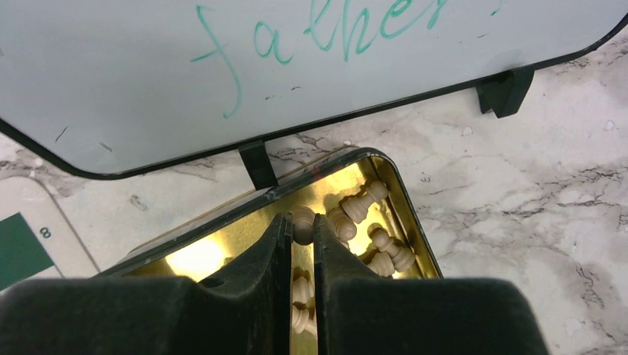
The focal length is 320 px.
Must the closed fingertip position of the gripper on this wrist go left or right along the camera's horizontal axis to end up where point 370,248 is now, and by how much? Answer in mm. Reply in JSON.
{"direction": "right", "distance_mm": 41}

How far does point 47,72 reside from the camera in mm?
111

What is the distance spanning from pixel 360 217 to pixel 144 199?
13.1 cm

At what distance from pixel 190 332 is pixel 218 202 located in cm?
17.1

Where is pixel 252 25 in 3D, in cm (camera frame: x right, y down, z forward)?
(-2.3, -5.6, 11.6)

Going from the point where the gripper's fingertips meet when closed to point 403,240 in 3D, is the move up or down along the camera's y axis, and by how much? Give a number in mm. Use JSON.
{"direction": "down", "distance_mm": 21}

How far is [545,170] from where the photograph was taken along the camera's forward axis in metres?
0.218

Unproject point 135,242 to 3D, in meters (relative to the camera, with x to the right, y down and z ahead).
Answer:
(-0.112, 0.039, 0.198)

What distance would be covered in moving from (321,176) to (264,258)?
69 mm

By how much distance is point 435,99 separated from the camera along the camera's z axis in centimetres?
20.3

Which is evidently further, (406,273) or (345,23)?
(406,273)

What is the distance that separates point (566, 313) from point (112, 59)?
31.9cm

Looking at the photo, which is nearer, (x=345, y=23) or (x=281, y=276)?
(x=281, y=276)

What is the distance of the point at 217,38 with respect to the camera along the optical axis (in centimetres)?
11.7

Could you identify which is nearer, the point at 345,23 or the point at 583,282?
the point at 345,23

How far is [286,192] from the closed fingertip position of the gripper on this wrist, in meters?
0.016

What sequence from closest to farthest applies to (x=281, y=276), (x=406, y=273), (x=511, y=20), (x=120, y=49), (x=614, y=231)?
(x=281, y=276) < (x=120, y=49) < (x=511, y=20) < (x=406, y=273) < (x=614, y=231)

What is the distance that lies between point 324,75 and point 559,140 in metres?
0.177

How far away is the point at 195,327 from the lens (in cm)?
3.6

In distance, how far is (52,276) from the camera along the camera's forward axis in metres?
0.195

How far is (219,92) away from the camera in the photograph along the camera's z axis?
5.44 inches

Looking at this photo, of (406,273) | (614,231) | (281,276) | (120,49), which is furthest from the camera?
(614,231)

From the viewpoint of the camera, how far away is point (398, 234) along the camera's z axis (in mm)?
208

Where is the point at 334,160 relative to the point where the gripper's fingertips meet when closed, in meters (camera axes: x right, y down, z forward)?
(0.014, -0.028, 0.006)

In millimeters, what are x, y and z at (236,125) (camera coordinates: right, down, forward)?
(-39, -27, 158)

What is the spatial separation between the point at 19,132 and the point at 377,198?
17.3 cm

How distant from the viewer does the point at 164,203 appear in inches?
7.73
